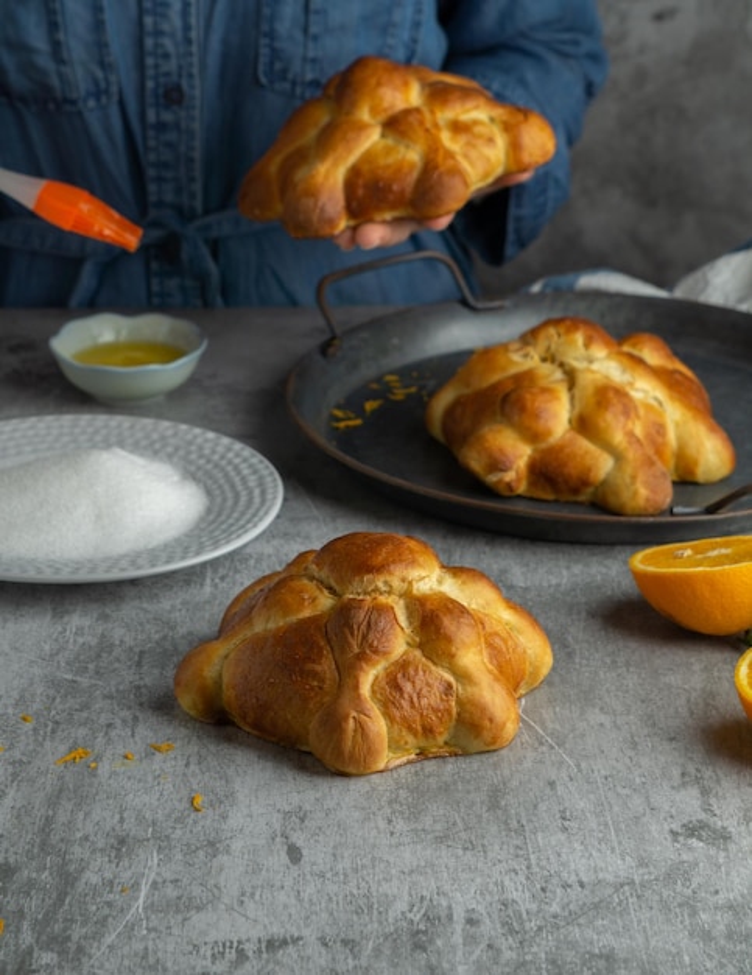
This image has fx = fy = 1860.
Ranking the baked bread loaf at [368, 658] and the metal tray handle at [397, 260] by depth, the farther comes out as the metal tray handle.
Along its longest axis, the baked bread loaf at [368, 658] measures six inches.
Lengthwise, the white ceramic bowl comes in at around three inches.
